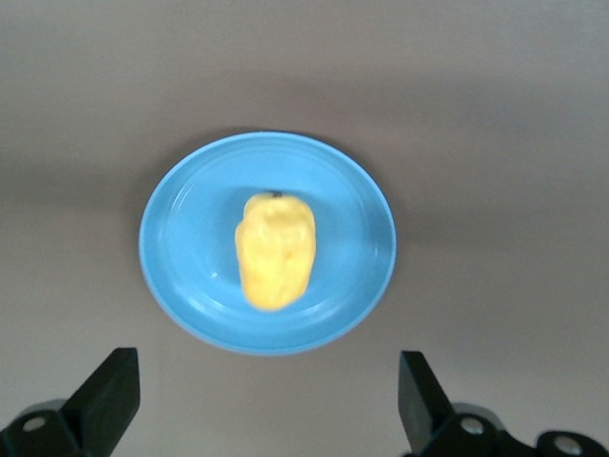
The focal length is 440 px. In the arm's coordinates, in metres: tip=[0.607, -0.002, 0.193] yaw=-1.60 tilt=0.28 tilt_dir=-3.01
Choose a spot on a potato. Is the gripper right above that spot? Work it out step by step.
Potato: at (275, 251)
Going straight down, the gripper lands at: (274, 195)
Error right in the picture ≈ -0.001 m
Error up in the picture ≈ -0.032 m
Picture right, in the arm's axes = (cos(yaw), sin(yaw)) = (cos(-1.60), sin(-1.60)) = (-0.029, -1.000)
Picture up, in the arm's axes = (-sin(yaw), cos(yaw)) = (1.000, -0.029)
Move = error right · picture right + error up · picture up = -0.001 · (-0.029, -1.000) + (-0.032) · (1.000, -0.029) = (-0.032, 0.002) m
Goal = tip + move = (0.607, -0.002) + (-0.032, 0.002) = (0.575, 0.000) m
Length of the move = √((-0.032)² + 0.002²) = 0.032 m
Lined up (within 0.02 m)? 0.032 ≥ 0.02, so no
